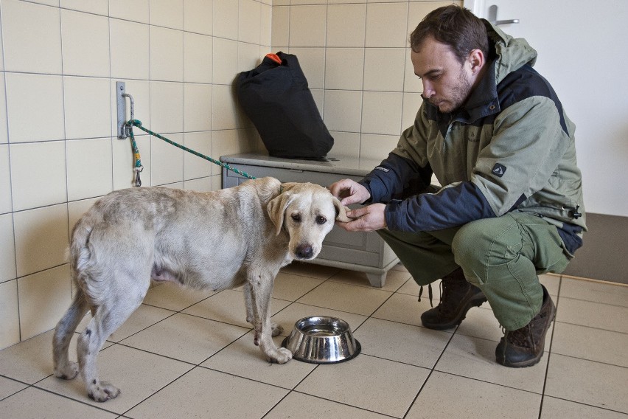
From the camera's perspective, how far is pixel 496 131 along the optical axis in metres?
2.20

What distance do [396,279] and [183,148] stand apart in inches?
56.8

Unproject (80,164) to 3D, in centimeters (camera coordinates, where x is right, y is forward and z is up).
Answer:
(-104, 261, 20)

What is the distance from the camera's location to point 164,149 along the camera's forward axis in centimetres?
310

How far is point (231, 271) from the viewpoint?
227 cm

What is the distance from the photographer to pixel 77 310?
212cm

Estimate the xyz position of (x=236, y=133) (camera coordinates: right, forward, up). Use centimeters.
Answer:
(-49, 375, 49)

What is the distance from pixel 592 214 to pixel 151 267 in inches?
107

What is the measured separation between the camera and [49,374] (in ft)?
7.11

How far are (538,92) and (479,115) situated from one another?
0.22 meters

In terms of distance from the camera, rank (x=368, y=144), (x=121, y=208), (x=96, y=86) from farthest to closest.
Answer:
1. (x=368, y=144)
2. (x=96, y=86)
3. (x=121, y=208)

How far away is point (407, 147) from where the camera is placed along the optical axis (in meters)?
2.76

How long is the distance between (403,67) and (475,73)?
1465 millimetres

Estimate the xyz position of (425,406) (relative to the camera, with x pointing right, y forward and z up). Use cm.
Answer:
(38, 202, -68)

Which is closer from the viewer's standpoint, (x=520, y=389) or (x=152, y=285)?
(x=520, y=389)

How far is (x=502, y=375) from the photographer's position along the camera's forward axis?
2.27 m

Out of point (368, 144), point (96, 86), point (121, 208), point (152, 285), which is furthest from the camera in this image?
point (368, 144)

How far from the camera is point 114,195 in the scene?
6.70ft

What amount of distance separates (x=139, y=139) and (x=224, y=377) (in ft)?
4.37

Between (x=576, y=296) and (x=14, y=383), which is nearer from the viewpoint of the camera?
(x=14, y=383)

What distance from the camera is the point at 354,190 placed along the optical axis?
244 cm

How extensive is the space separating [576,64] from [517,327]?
1.89 metres

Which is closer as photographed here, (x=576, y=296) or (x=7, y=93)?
(x=7, y=93)
